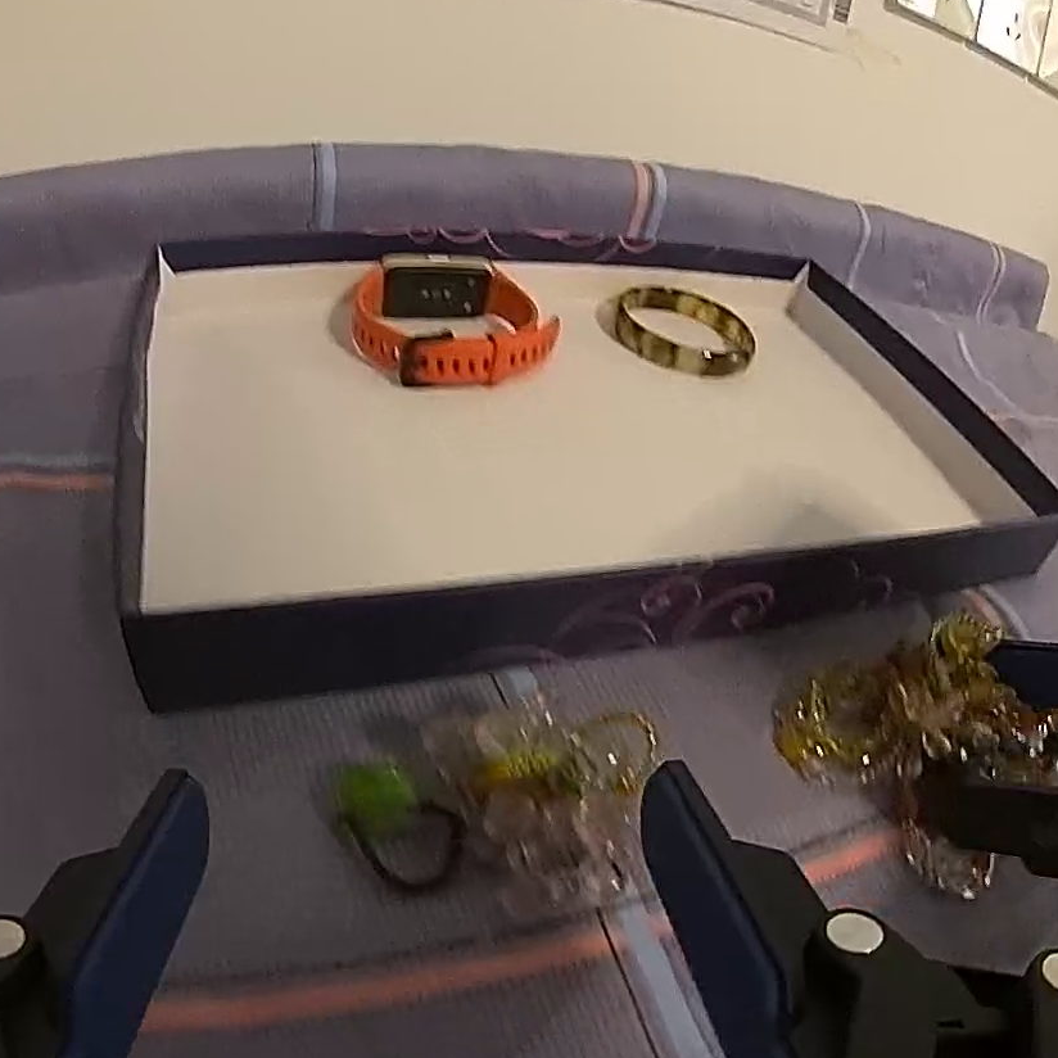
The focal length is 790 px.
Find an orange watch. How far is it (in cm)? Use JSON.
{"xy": [403, 290], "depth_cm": 28.1}
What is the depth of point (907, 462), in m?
0.267
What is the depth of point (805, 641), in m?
0.196
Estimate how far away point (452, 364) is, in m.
0.251
